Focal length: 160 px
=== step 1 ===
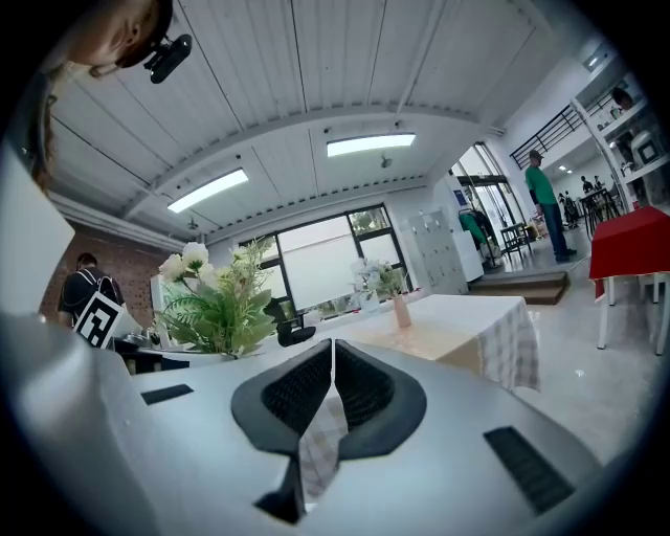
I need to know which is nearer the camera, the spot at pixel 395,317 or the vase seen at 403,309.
The vase seen at 403,309.
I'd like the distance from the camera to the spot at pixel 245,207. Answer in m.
2.70 m.
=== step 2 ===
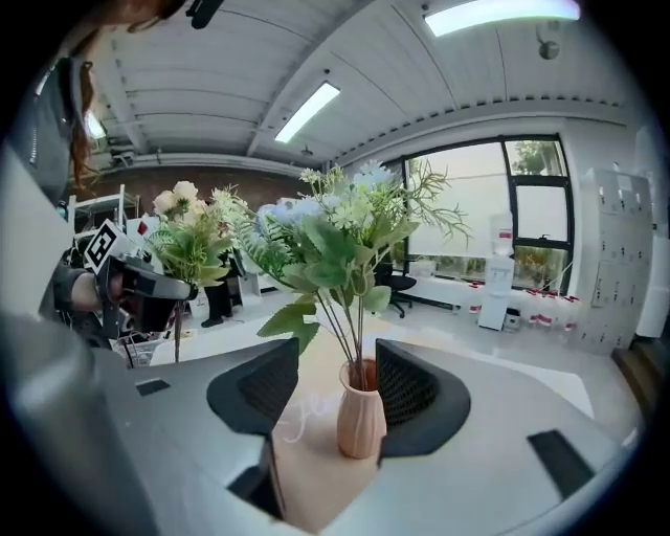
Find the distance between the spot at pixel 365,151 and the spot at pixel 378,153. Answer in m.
0.24 m.
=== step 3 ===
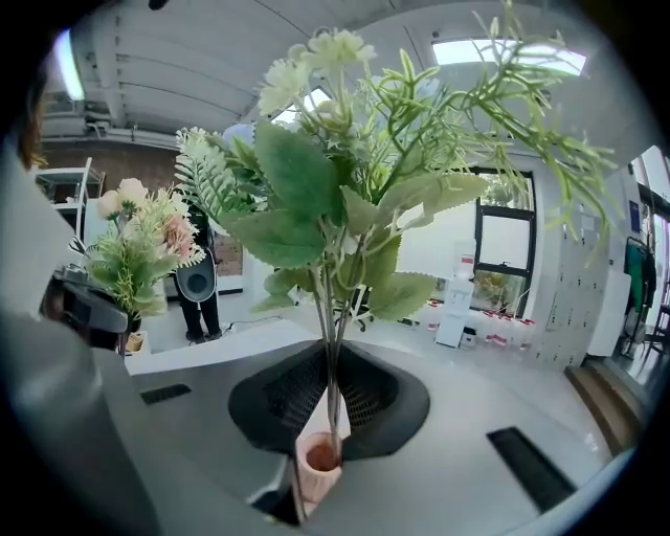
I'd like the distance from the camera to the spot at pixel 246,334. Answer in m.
0.45 m.
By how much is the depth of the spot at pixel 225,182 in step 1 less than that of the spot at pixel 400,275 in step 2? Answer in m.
0.73 m.
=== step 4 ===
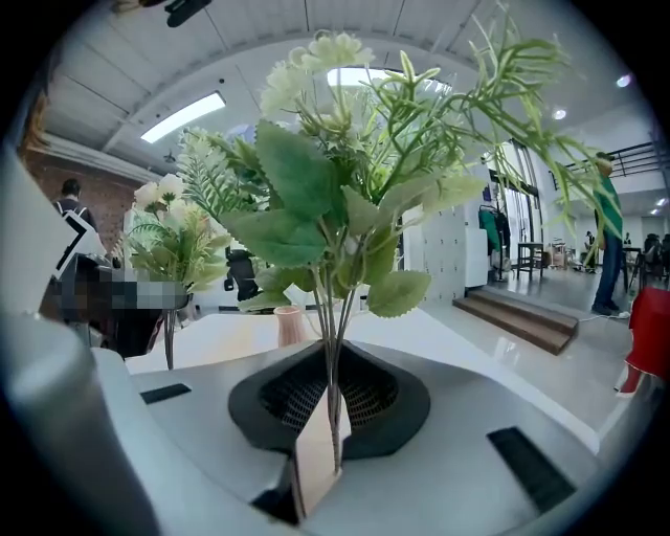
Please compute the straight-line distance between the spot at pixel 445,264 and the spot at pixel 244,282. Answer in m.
3.11 m.
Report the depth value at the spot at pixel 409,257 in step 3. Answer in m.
2.55 m.
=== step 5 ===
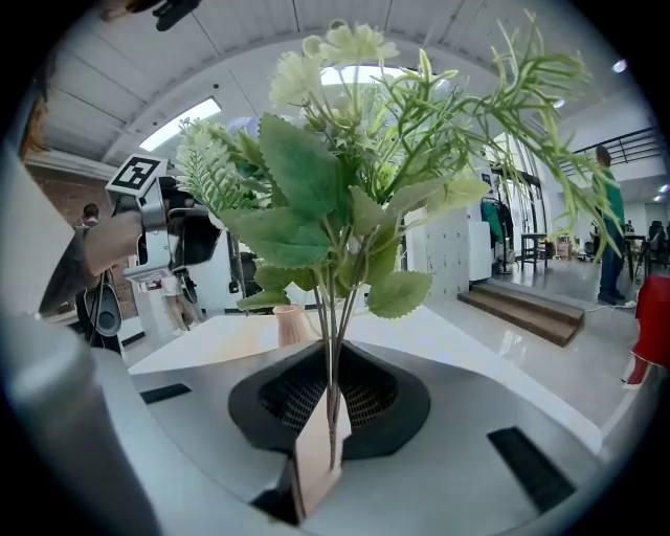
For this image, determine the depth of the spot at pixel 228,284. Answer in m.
2.75 m.
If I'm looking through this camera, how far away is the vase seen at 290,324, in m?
0.24 m.
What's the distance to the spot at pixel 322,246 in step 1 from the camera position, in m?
3.48 m.
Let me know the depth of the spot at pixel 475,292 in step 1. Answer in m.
2.42 m.
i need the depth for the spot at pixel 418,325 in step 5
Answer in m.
0.38 m.
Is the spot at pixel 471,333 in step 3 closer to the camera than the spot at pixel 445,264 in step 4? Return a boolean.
True
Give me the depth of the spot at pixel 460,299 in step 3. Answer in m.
1.58 m.
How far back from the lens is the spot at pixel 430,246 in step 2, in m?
2.44 m.
